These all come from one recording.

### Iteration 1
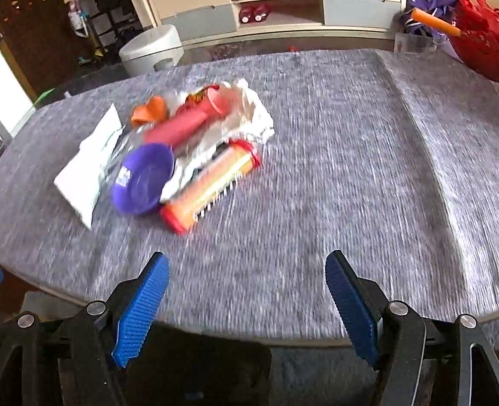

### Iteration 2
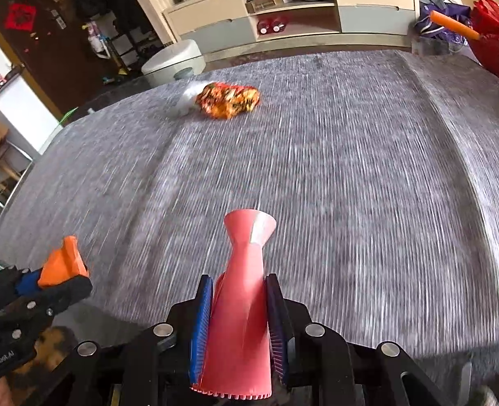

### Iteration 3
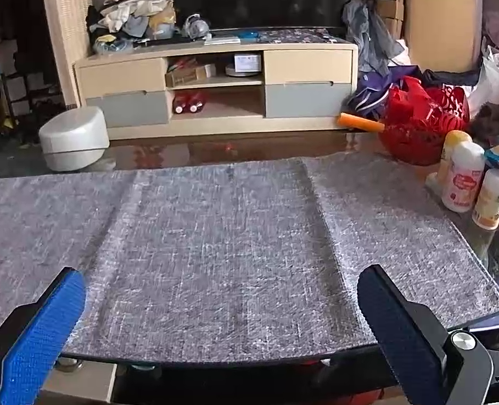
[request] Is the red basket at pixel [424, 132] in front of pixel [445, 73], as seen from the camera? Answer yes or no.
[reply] Yes.
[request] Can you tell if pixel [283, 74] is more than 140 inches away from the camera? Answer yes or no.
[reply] No.
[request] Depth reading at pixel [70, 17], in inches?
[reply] The image puts pixel [70, 17] at a depth of 54.9 inches.
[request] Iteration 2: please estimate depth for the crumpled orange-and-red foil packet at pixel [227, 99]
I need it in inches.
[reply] The estimated depth of the crumpled orange-and-red foil packet at pixel [227, 99] from the camera is 10.3 inches.
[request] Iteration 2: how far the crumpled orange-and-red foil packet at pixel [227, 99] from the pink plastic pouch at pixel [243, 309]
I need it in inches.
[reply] The pink plastic pouch at pixel [243, 309] lies at a distance from the crumpled orange-and-red foil packet at pixel [227, 99] of about 9.0 inches.
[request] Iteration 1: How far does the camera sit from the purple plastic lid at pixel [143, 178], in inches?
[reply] The camera sees the purple plastic lid at pixel [143, 178] at a depth of 9.8 inches.
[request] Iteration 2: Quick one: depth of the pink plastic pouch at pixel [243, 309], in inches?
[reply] The range from the camera to the pink plastic pouch at pixel [243, 309] is 3.8 inches.
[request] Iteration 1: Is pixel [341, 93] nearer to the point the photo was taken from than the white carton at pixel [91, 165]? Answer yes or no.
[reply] No.
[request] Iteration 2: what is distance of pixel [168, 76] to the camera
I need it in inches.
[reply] The image puts pixel [168, 76] at a depth of 18.7 inches.
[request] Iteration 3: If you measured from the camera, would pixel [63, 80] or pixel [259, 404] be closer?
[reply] Of the two, pixel [63, 80] and pixel [259, 404], the one nearest the camera is pixel [259, 404].
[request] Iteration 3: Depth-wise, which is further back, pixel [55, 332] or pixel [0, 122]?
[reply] Between pixel [55, 332] and pixel [0, 122], the one lying at greater depth is pixel [0, 122].
